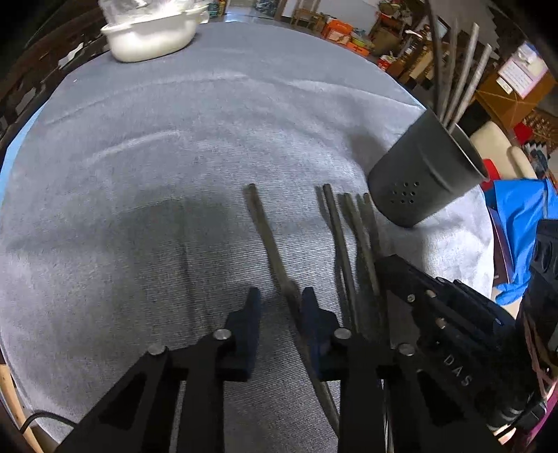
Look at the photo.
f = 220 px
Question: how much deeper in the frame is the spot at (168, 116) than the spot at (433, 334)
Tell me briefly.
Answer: 8.2 cm more distance.

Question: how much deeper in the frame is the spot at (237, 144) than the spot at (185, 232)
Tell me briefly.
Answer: 3.7 cm more distance.

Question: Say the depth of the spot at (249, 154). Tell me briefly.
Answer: Estimated at 16.3 cm.

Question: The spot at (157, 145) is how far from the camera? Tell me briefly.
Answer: 14.4 cm or so.

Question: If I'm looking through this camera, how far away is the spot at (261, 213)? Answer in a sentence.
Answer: I'd estimate 14.7 cm.

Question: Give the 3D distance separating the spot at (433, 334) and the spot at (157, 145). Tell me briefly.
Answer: About 22.4 cm.

